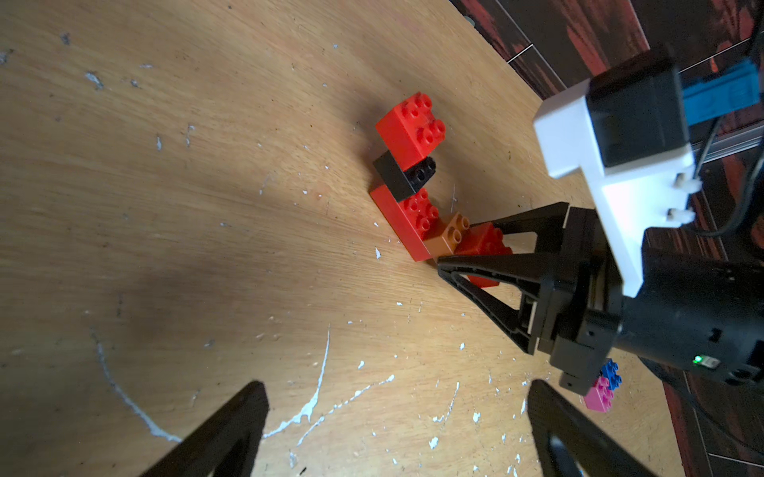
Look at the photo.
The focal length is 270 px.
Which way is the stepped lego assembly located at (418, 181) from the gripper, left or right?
Right.
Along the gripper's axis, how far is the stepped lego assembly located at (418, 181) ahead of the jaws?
4.6 inches.
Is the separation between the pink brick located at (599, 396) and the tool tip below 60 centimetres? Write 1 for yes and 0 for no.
1
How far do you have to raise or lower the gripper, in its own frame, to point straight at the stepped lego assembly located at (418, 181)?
Up 1.6 inches.
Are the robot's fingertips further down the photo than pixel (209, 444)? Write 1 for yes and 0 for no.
0.
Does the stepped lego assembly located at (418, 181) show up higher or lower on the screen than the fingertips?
Higher.
